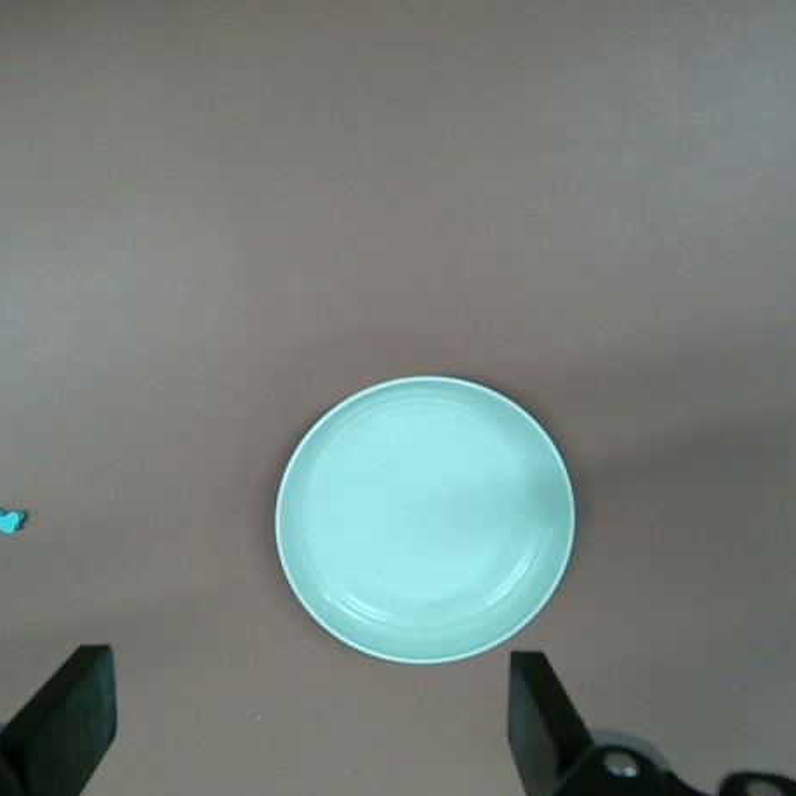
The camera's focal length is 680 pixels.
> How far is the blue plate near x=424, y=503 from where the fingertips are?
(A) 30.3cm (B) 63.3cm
(A)
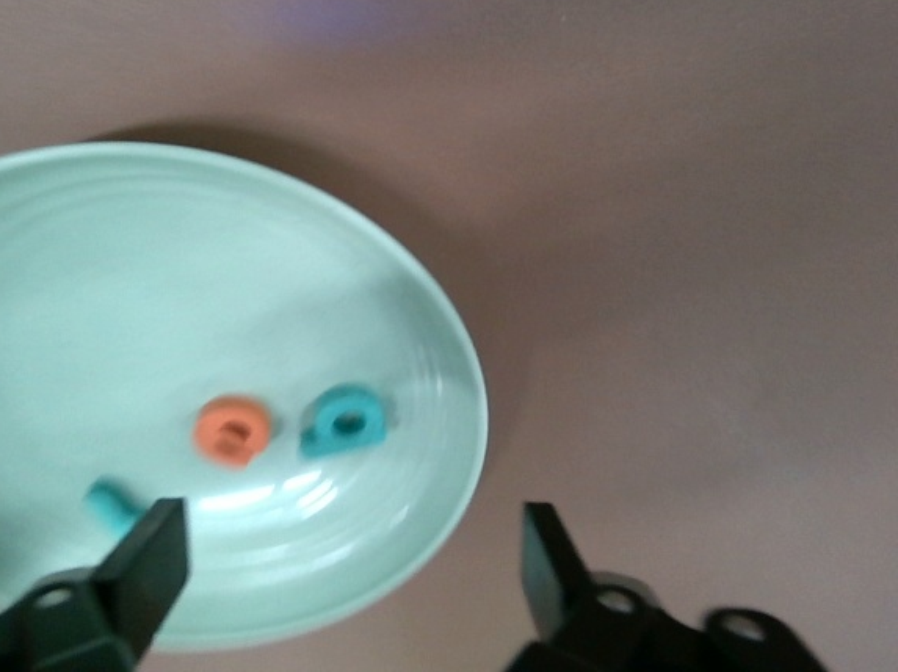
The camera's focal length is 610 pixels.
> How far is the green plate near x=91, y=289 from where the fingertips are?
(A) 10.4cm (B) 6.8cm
(A)
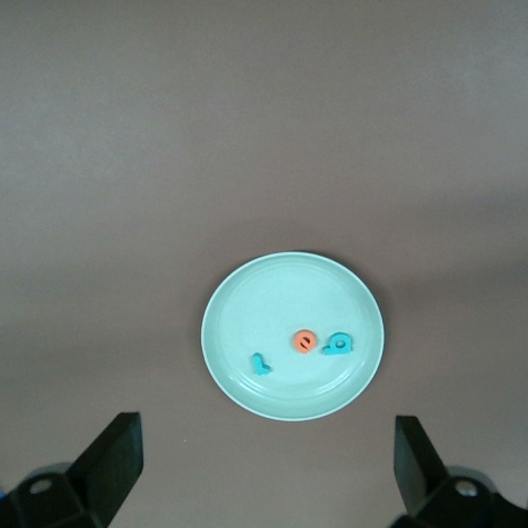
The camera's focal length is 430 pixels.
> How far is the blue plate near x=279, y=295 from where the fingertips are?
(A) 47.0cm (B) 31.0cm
(B)
